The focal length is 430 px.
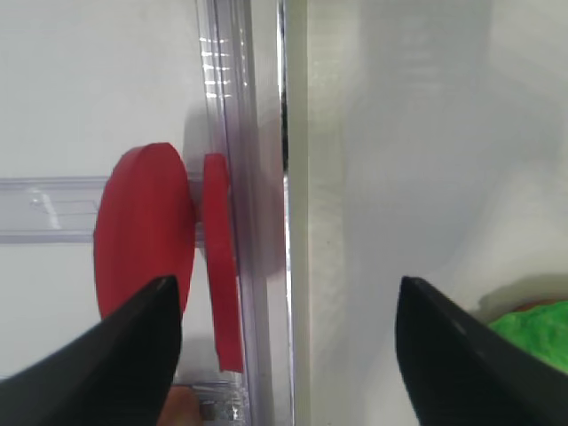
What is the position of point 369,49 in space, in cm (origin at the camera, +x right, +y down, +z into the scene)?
(3.6, -6.1, 18.4)

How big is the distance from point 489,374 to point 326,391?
200 millimetres

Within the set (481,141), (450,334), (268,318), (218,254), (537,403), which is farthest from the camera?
(268,318)

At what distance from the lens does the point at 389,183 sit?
0.205 m

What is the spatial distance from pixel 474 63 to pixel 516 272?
105mm

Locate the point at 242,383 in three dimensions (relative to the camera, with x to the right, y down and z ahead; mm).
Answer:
(-24, 110, 252)

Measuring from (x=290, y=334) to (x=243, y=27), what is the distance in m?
0.156

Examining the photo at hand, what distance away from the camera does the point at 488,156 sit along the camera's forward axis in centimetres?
19.6

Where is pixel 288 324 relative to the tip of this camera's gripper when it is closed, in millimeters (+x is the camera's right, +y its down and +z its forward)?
(1, 43, 114)

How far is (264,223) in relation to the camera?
0.215m

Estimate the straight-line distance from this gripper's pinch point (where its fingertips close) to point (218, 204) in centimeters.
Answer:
3.9

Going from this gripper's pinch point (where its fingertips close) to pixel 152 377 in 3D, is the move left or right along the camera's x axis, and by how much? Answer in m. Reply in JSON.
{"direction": "left", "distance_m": 0.031}

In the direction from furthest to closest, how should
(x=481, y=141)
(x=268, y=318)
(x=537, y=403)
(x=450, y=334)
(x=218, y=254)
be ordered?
1. (x=268, y=318)
2. (x=481, y=141)
3. (x=218, y=254)
4. (x=450, y=334)
5. (x=537, y=403)

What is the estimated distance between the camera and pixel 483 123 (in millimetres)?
191

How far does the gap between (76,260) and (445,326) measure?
0.201 meters

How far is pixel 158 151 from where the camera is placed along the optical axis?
16.3 cm

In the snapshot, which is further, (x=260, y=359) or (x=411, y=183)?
(x=260, y=359)

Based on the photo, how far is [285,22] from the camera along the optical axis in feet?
0.595

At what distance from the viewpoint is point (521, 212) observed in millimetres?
205

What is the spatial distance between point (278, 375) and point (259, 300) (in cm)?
5.0

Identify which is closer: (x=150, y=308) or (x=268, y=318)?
(x=150, y=308)

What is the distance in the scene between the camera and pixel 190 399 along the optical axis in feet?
0.754

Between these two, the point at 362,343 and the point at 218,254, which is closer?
the point at 218,254

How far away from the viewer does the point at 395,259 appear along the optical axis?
21.9 cm

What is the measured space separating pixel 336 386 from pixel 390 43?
187mm

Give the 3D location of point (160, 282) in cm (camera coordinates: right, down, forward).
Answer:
(-3.2, 2.3, 11.1)

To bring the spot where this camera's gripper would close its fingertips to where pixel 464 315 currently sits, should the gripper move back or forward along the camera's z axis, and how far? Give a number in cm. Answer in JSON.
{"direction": "back", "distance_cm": 2.7}
